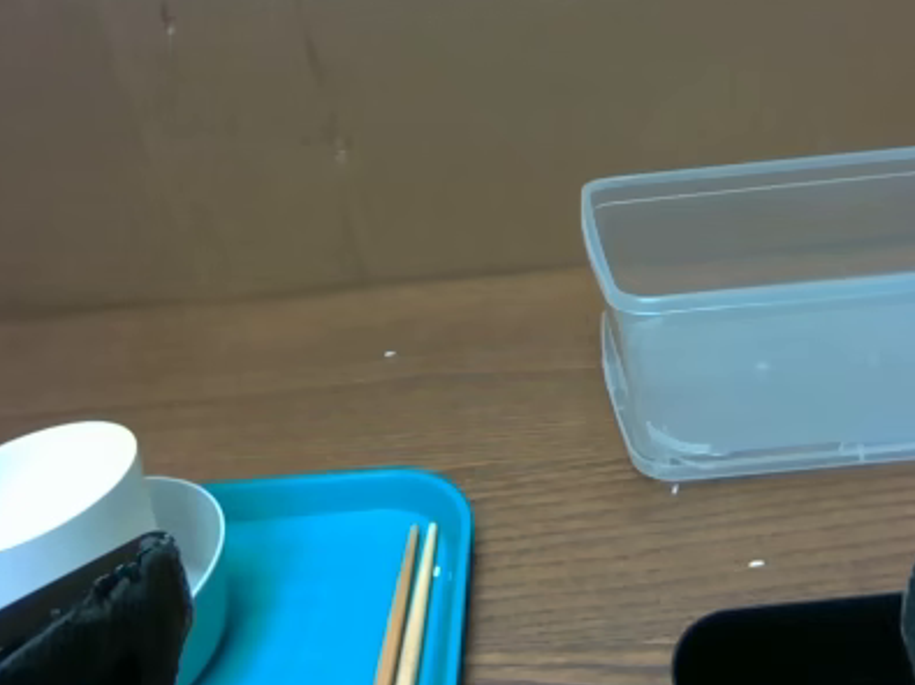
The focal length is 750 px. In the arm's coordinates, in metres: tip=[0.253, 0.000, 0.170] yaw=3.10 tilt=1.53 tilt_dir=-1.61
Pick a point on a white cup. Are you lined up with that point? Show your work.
White cup: pixel (10, 549)
Where the gripper would land if it went straight down: below the picture
Error right in the picture ~ -0.187 m
Error up in the picture ~ 0.111 m
Picture right, in the arm's axes = (cos(yaw), sin(yaw)) = (cos(3.10), sin(3.10)) = (-0.999, 0.042)
Picture up, in the arm's axes = (-sin(yaw), cos(yaw)) = (-0.042, -0.999)
Move = error right * picture right + error up * picture up = -0.187 * (-0.999, 0.042) + 0.111 * (-0.042, -0.999) = (0.182, -0.119) m
New position = tip + move = (0.253, 0.000) + (0.182, -0.119) = (0.435, -0.119) m
Distance to move = sqrt(0.182**2 + (-0.119)**2) = 0.217 m
Lined up (within 0.02 m)? 0.217 >= 0.02, so no
